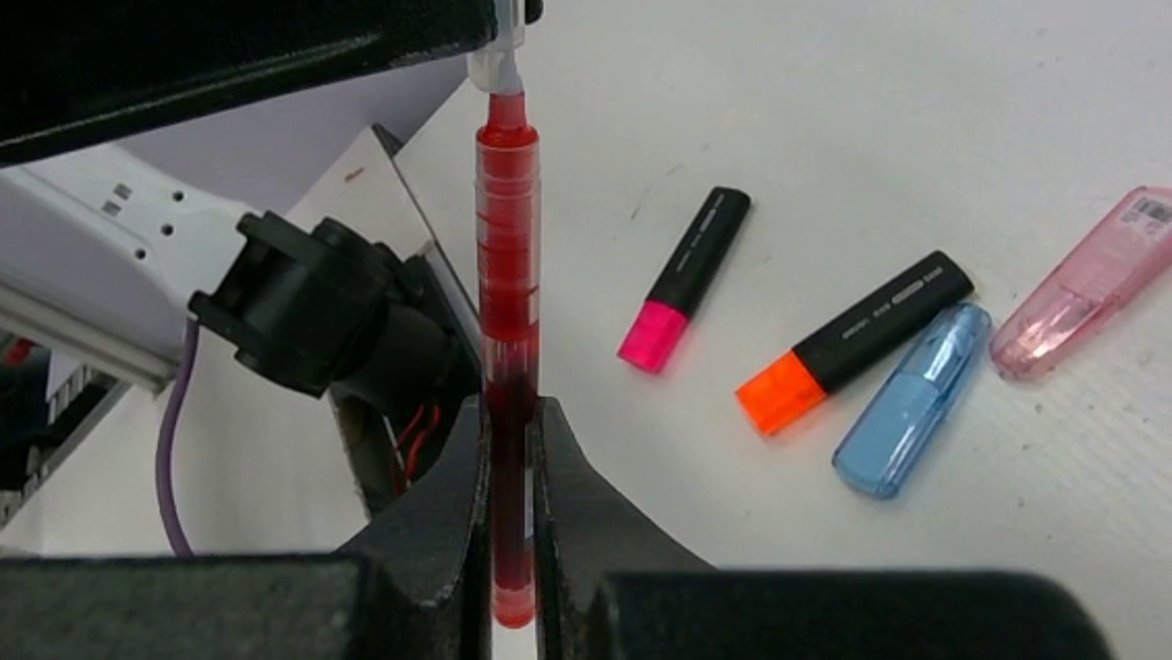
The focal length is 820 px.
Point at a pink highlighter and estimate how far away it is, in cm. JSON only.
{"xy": [1123, 252], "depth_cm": 28.9}
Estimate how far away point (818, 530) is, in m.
0.326
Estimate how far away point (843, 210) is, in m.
0.387
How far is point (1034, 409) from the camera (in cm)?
29.6
